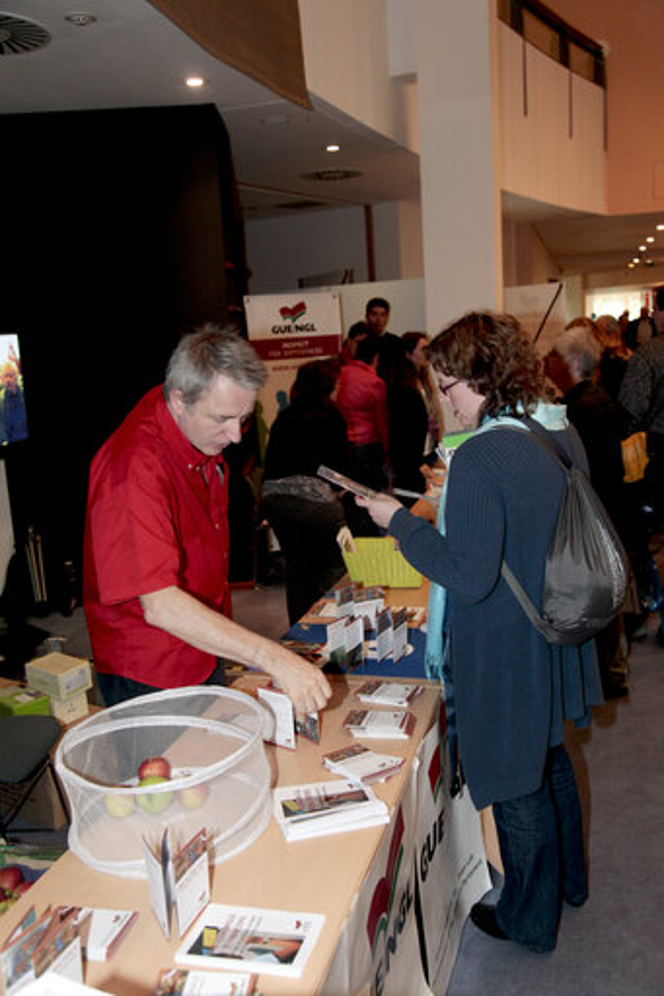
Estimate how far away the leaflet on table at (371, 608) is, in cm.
249.2
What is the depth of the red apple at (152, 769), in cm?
140.8
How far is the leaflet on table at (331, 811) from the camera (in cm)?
149.5
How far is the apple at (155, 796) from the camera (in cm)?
131.5
